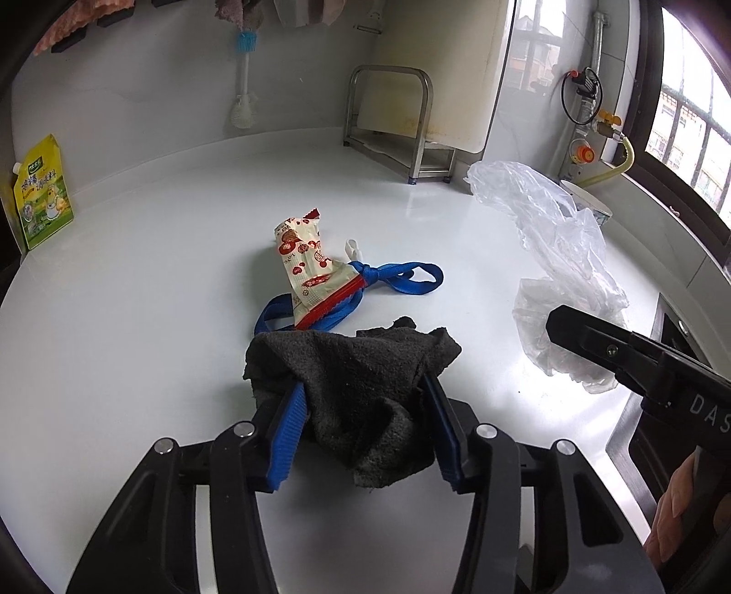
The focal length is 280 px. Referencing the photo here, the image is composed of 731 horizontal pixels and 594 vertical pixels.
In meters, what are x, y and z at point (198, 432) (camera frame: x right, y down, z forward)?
(-0.088, 0.067, 0.118)

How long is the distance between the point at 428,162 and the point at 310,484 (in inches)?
16.04

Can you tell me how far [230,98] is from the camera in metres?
0.324

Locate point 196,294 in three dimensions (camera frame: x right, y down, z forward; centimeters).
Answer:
(-12.7, -0.9, 18.3)

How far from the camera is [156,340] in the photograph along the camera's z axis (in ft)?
0.493

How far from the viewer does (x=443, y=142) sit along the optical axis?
0.977 feet

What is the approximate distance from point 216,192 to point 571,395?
430mm

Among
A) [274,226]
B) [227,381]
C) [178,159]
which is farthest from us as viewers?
[178,159]

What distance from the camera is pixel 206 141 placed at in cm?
35.5

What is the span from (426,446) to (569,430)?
0.410 ft

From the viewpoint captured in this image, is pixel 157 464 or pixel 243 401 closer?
pixel 157 464

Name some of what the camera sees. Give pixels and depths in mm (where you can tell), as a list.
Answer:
- knotted blue strap [402, 279]: 203 mm
- red-and-cream snack wrapper [311, 270]: 162 mm
- steel rack [420, 145]: 319 mm
- dark grey cloth [366, 389]: 105 mm
- white counter [137, 347]: 143 mm
- yellow-green spouted seasoning pouch [44, 194]

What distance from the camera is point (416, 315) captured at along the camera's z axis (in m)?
0.194

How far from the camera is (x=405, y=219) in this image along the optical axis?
0.943ft

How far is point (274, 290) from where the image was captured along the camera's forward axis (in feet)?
0.638

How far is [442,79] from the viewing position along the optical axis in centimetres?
25.1

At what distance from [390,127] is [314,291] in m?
0.343

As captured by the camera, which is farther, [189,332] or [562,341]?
[189,332]
